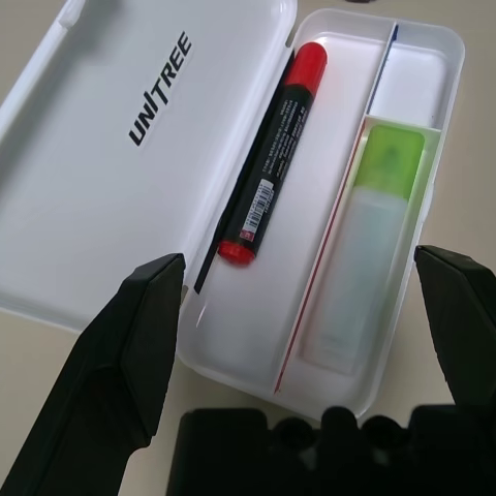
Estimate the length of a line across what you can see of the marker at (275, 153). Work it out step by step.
True span ~ 1.6 cm
Edges: (259, 147), (290, 159)
Span in the image = sqrt((290 - 259)**2 + (159 - 147)**2) = 33 px
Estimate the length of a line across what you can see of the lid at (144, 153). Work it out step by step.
True span ~ 9.2 cm
Edges: (8, 96), (229, 189)
Span in the image = sqrt((229 - 8)**2 + (189 - 96)**2) = 240 px
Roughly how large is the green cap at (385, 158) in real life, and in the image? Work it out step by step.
True span ~ 2.4 cm
Edges: (364, 153), (416, 167)
Span in the image = sqrt((416 - 364)**2 + (167 - 153)**2) = 54 px
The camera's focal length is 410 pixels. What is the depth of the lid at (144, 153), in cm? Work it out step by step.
Distance from the camera = focal length * true span / span in the image = 410 * 9.2 / 240 = 15.7 cm
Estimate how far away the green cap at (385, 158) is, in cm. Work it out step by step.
Distance from the camera = focal length * true span / span in the image = 410 * 2.4 / 54 = 18.2 cm
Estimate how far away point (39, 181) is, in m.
0.131
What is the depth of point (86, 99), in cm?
14.0
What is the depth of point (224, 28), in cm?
18.5
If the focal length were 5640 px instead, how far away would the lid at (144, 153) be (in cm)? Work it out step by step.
Distance from the camera = focal length * true span / span in the image = 5640 * 9.2 / 240 = 216.2 cm
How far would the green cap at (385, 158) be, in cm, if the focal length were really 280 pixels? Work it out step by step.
Distance from the camera = focal length * true span / span in the image = 280 * 2.4 / 54 = 12.4 cm
